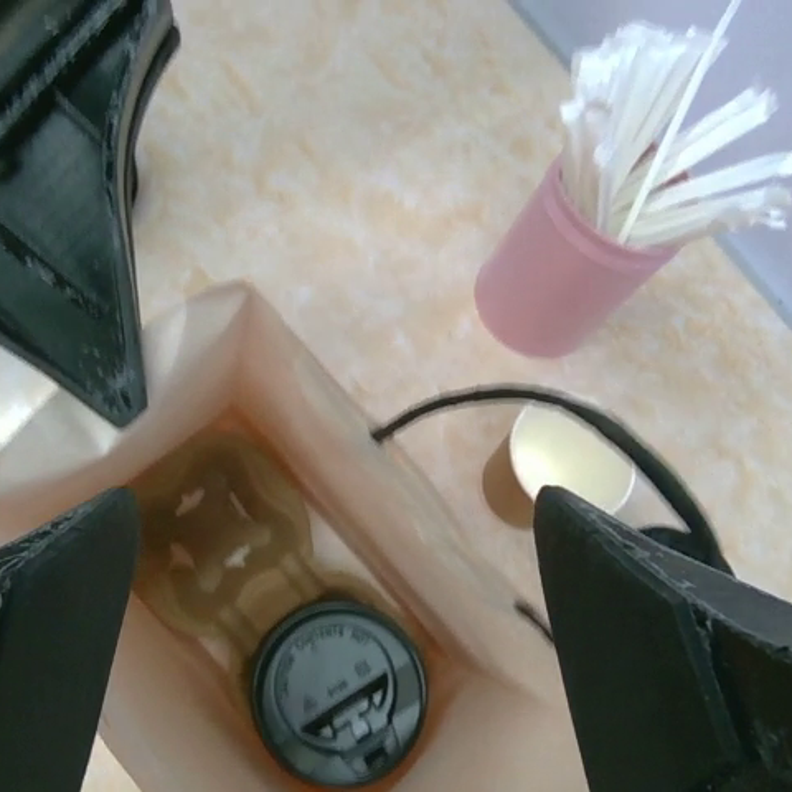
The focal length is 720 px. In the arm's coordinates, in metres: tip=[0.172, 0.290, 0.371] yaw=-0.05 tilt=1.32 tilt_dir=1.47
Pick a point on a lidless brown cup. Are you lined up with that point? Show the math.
Lidless brown cup: pixel (558, 464)
Where the gripper would land if lowered vertically: (237, 664)
Error right in the image ≈ 0.193 m
Error up in the image ≈ 0.118 m
Image right, in the arm's axes = (cos(yaw), sin(yaw)) = (cos(-0.05), sin(-0.05)) = (0.999, -0.050)
Image up, in the arm's axes = (-sin(yaw), cos(yaw)) = (0.050, 0.999)
Move = error right × image right + error up × image up = 0.193 × (0.999, -0.050) + 0.118 × (0.050, 0.999) = (0.199, 0.108) m
New position = tip + move = (0.172, 0.290) + (0.199, 0.108) = (0.371, 0.398) m
Distance to move = √(0.199² + 0.108²) = 0.226 m
Lined up (within 0.02 m)? 0.226 ≥ 0.02, so no
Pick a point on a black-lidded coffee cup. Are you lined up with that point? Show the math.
Black-lidded coffee cup: pixel (335, 690)
Where the gripper would land if lowered vertically: (237, 664)
Error right in the image ≈ 0.044 m
Error up in the image ≈ -0.022 m
Image right, in the arm's axes = (cos(yaw), sin(yaw)) = (cos(-0.05), sin(-0.05)) = (0.999, -0.050)
Image up, in the arm's axes = (-sin(yaw), cos(yaw)) = (0.050, 0.999)
Move = error right × image right + error up × image up = 0.044 × (0.999, -0.050) + (-0.022) × (0.050, 0.999) = (0.043, -0.024) m
New position = tip + move = (0.172, 0.290) + (0.043, -0.024) = (0.215, 0.266) m
Distance to move = √(0.043² + (-0.024)²) = 0.049 m
Lined up (within 0.02 m)? 0.049 ≥ 0.02, so no
